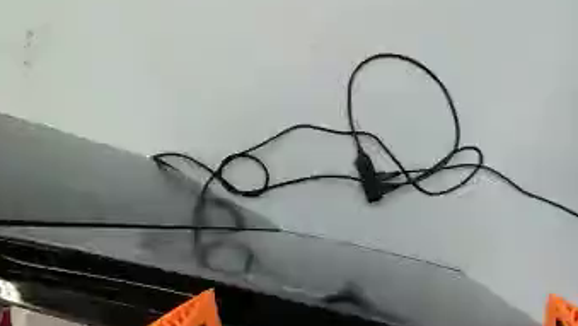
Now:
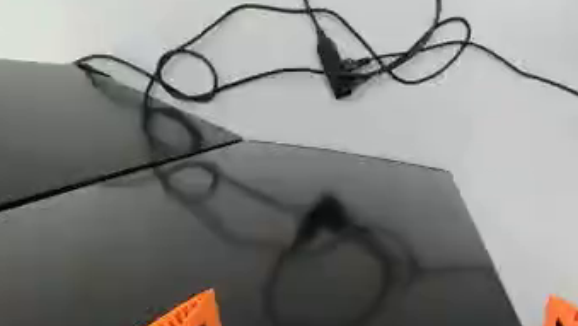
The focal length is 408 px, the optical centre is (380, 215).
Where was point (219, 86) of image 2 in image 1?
[269, 185]
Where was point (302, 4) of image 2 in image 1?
[349, 128]
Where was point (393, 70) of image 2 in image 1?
[417, 183]
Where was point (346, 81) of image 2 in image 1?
[379, 188]
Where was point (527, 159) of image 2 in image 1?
[532, 266]
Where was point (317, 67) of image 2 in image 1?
[356, 175]
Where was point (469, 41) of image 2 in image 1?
[482, 165]
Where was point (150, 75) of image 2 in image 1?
[212, 172]
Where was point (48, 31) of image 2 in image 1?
[135, 131]
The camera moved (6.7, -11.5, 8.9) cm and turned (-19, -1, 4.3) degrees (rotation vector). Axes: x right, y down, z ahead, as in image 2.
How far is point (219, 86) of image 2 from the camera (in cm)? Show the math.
Match in image 1: (269, 185)
Lens distortion: small
Corrected for the turn = (269, 185) rotated by (19, 1, -4.3) degrees = (261, 50)
Shift in x = 261 - 219 = 42 px
Pixels from centre = 261 - 380 = -119 px
Depth = (focal length * move right - pixels from centre * move ahead) / shift = (408 * 6.7 - (-119) * 8.9) / 42 = (2733.6 - (-1059.1)) / 42 = 3792.7 / 42 = 90.3 cm
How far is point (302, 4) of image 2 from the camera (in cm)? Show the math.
Match in image 1: (349, 128)
Lens distortion: small
Corrected for the turn = (349, 128) rotated by (19, 1, -4.3) degrees = (339, -27)
Shift in x = 339 - 302 = 37 px
Pixels from centre = 339 - 380 = -41 px
Depth = (focal length * move right - pixels from centre * move ahead) / shift = (408 * 6.7 - (-41) * 8.9) / 37 = (2733.6 - (-364.9)) / 37 = 3098.5 / 37 = 83.7 cm
